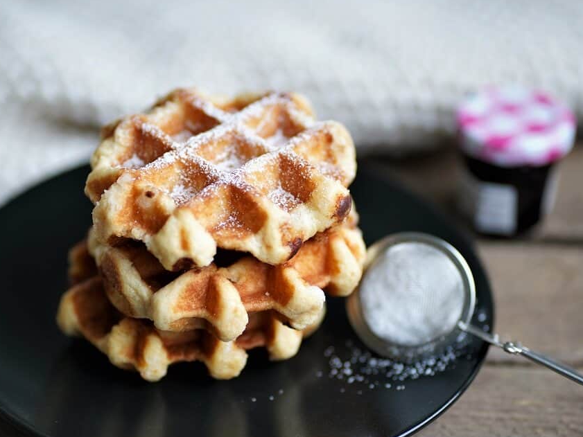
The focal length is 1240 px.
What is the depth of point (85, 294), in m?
0.450
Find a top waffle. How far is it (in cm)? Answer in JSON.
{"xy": [221, 176], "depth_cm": 42.1}
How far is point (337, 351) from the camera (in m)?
0.453
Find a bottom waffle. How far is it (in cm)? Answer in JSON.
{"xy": [164, 345], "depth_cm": 43.5}
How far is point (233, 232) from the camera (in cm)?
41.2
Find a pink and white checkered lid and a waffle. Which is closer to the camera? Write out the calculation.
Pink and white checkered lid: pixel (514, 127), depth ≈ 52.3 cm
Waffle: pixel (231, 284), depth ≈ 41.3 cm
Comparison: 41.3 < 52.3
Closer: waffle
